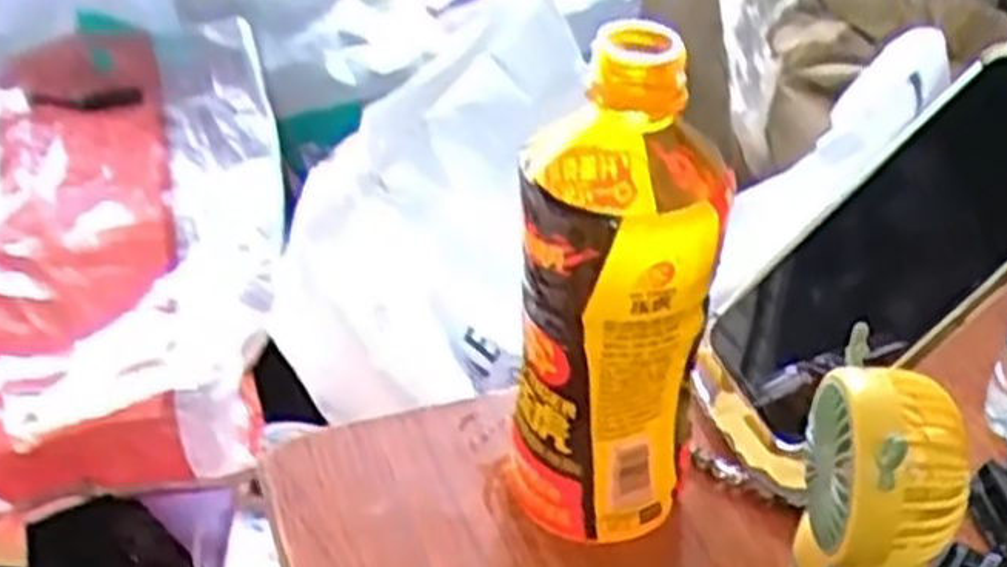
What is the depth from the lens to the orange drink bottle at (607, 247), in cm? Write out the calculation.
Edge pixels: (633, 18), (613, 543)
Actual size across the line of sight ≈ 18.8 cm
Apparent size = sqrt((633 - 613)^2 + (543 - 18)^2) = 525 px
Focal length ≈ 1130 px
Depth = focal length * actual size / apparent size = 1130 * 18.8 / 525 = 40.5 cm
